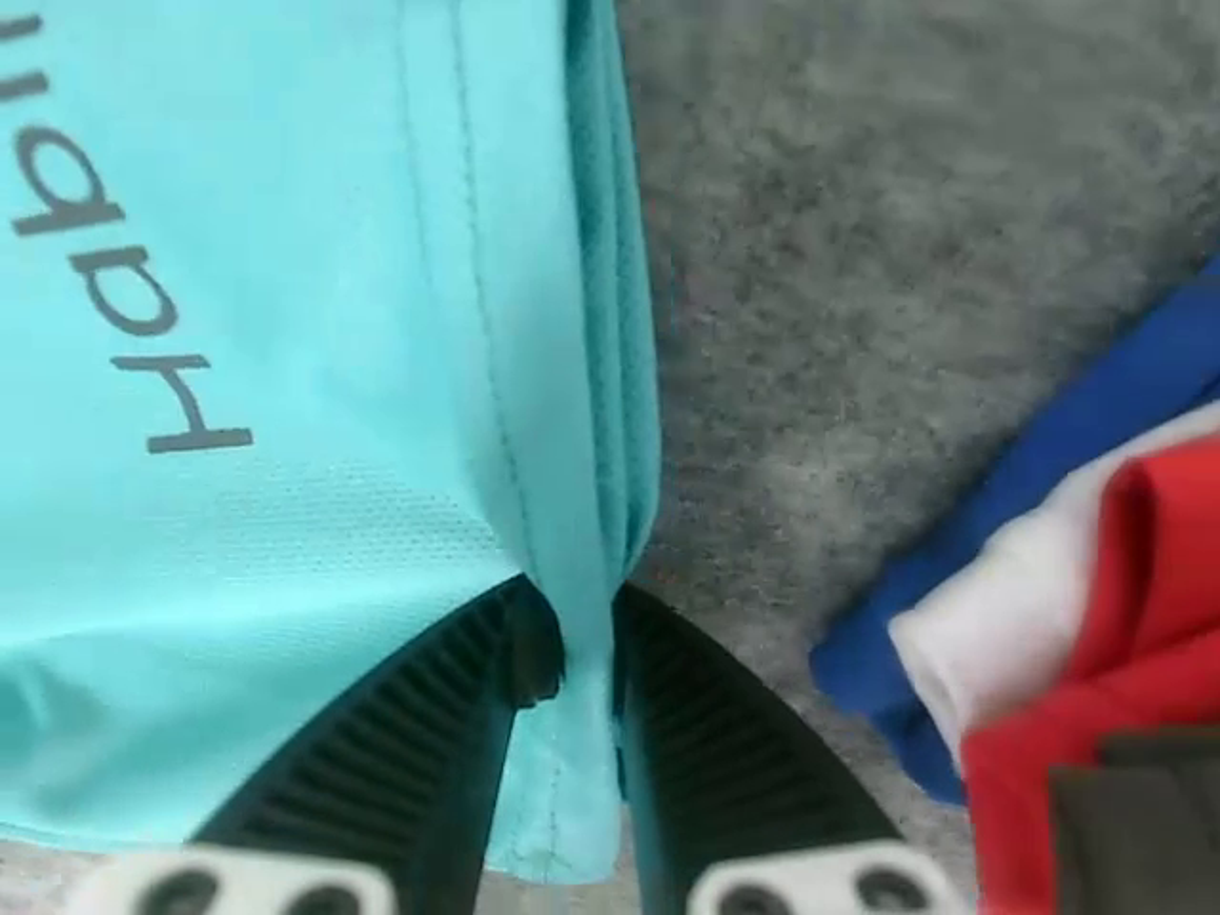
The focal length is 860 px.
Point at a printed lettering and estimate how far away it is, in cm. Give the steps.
Position in the image: (90, 210)
Edge pixels: (56, 129), (70, 229)
Size in pixels = sqrt((70 - 56)**2 + (229 - 129)**2) = 101 px
True size ~ 1.3 cm
Depth = focal length * true size / size in pixels = 860 * 1.3 / 101 = 11.1 cm
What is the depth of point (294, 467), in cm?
13.2
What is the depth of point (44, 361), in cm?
12.7
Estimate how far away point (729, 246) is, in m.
0.13
